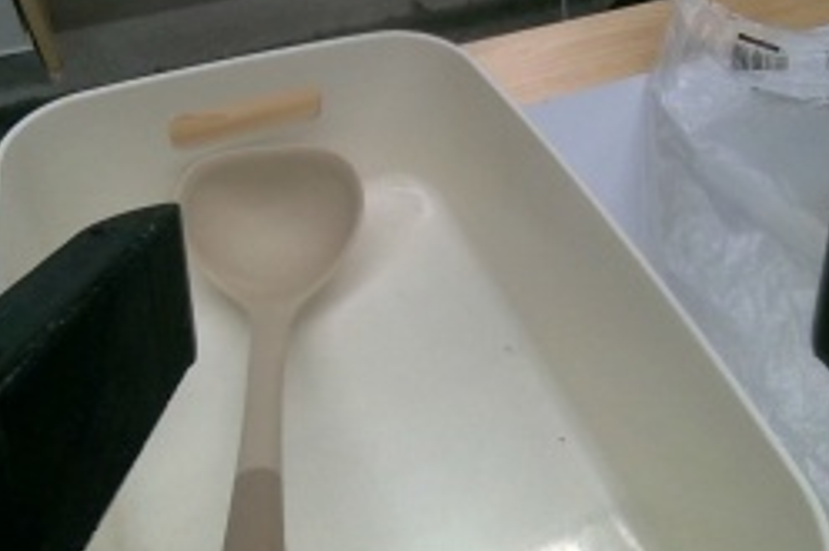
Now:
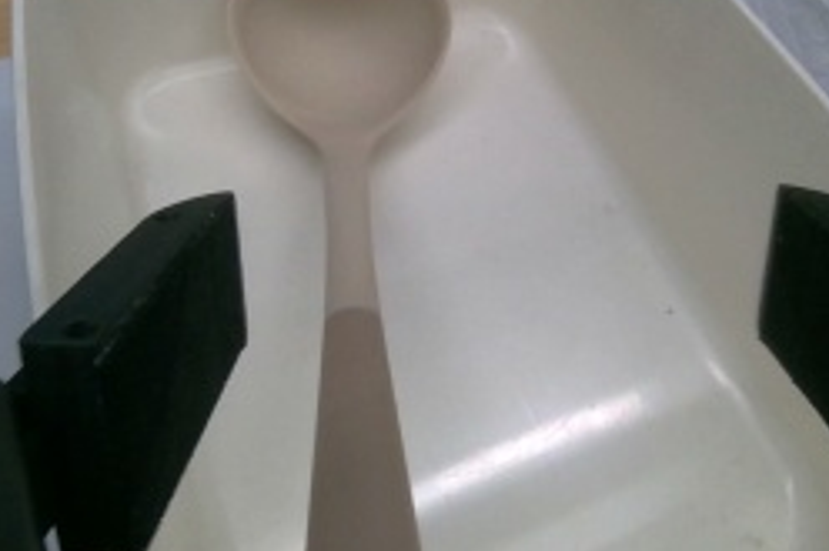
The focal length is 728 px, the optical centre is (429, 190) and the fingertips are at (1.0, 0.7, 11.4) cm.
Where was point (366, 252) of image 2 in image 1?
[276, 414]
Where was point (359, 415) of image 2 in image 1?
out of view
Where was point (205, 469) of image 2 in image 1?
out of view
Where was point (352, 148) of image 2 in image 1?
[275, 317]
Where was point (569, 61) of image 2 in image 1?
[472, 219]
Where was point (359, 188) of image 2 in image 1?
[277, 354]
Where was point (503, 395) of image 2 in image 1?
[411, 533]
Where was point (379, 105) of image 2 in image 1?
[302, 274]
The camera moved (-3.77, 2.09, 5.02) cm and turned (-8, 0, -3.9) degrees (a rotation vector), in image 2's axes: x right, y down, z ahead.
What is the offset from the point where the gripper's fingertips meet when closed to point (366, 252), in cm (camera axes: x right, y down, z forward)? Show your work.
In image 1: (276, 414)
Lens distortion: small
Corrected for the turn = (276, 414) rotated by (8, 0, 3.9) degrees = (270, 296)
Shift in x = 270 - 366 = -96 px
Pixels from centre = 270 - 429 = -159 px
Depth = (focal length * move right - pixels from centre * move ahead) / shift = (728 * (-3.77) - (-159) * 5.02) / (-96) = (-2744.56 - (-798.18)) / (-96) = -1946.38 / (-96) = 20.3 cm
Right of the camera = (x - centre x) * depth / focal length = (366 - 429) * 20.3 / 728 = -1.8 cm
Down from the camera = (y - centre y) * depth / focal length = (252 - 190) * 20.3 / 728 = 1.7 cm
Offset = (right, down, depth) - fingertips = (-1.8, 1.7, 20.3) - (1.0, 0.7, 11.4) = (-2.8, 1.0, 8.9) cm
Between the fingers? no
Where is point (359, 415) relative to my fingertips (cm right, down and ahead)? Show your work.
In image 1: out of view, so can't triangulate
Depth by eye: about 15.1 cm
Right of the camera = (x - centre x) * depth / focal length = (359 - 429) * 15.1 / 728 = -1.5 cm
Down from the camera = (y - centre y) * depth / focal length = (415 - 190) * 15.1 / 728 = 4.7 cm
Offset = (right, down, depth) - fingertips = (-1.5, 4.7, 15.1) - (1.0, 0.7, 11.4) = (-2.5, 4.0, 3.7) cm
Between the fingers? no
